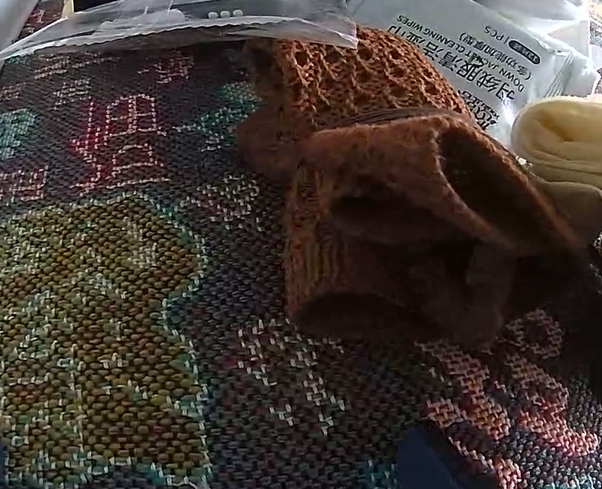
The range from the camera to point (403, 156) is 0.079 m.
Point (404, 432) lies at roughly 0.115 m from the camera.
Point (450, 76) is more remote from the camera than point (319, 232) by 0.066 m.
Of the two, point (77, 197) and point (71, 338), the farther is point (77, 197).
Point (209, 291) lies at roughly 0.134 m from the camera.
